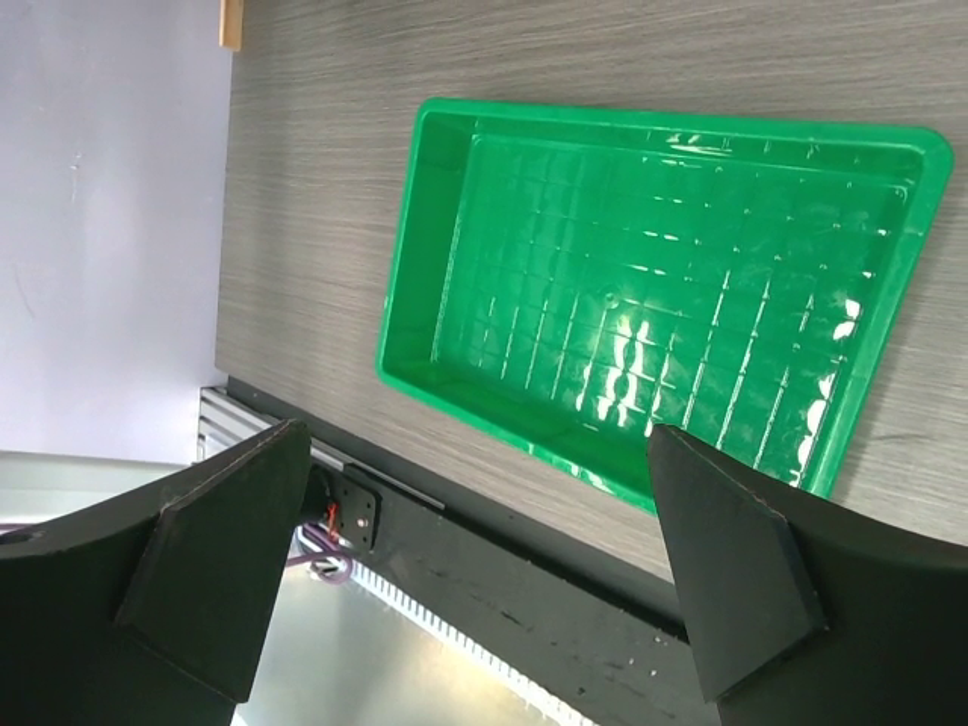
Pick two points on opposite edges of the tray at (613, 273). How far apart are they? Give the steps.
True size ≈ 24.8 cm
Opposite edges: (649, 510), (674, 113)
Apparent size = √((674 - 649)² + (510 - 113)²) = 398 px
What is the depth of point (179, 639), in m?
0.09
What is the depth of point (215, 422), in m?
0.86
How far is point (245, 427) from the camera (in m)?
0.81
